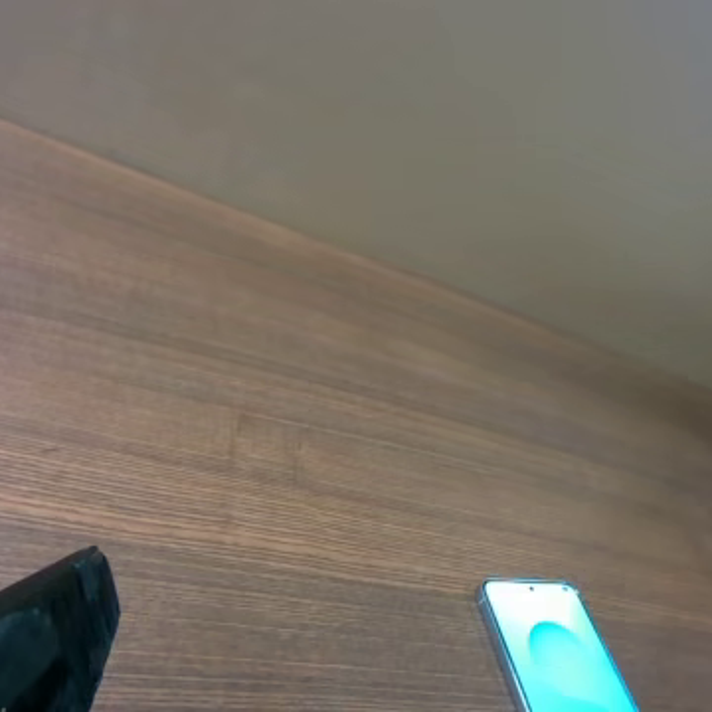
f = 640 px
Prompt: Needed: the hand-frame displacement taking the fingertips to the phone.
Response: 2.6 inches to the right, 8.4 inches down and 5.8 inches forward

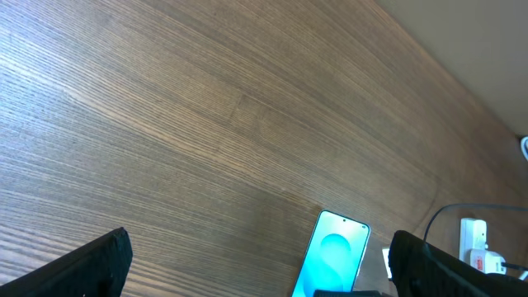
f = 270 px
Prompt: Needed: the hand-frame displacement taking the fingertips to the phone.
Response: 3.7 inches to the right, 7.9 inches down and 7.4 inches forward

